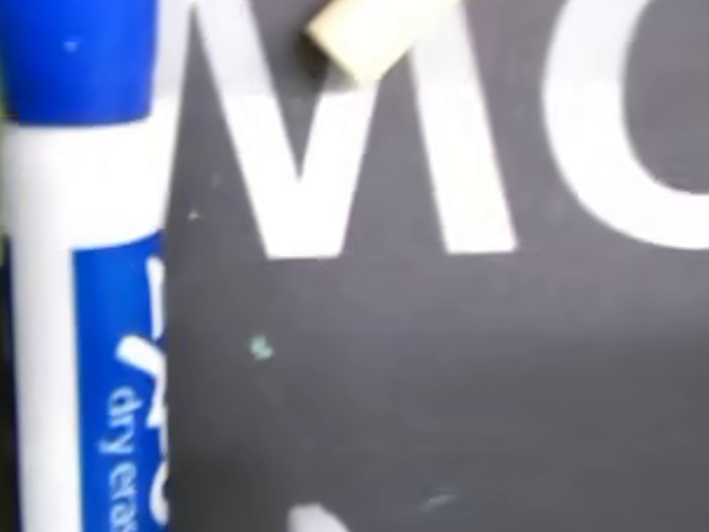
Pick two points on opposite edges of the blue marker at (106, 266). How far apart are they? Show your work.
Real span ≈ 1.5 cm
Edge pixels: (7, 268), (161, 266)
Span in the image = √((161 − 7)² + (268 − 266)²) = 154 px
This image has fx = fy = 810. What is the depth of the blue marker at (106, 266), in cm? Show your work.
Distance from the camera = focal length × real span / span in the image = 810 × 1.5 / 154 = 7.9 cm
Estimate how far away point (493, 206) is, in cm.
9.7
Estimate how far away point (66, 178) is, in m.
0.078
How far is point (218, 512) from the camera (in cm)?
10.5
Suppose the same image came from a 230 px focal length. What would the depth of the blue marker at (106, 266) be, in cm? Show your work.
Distance from the camera = focal length × real span / span in the image = 230 × 1.5 / 154 = 2.2 cm
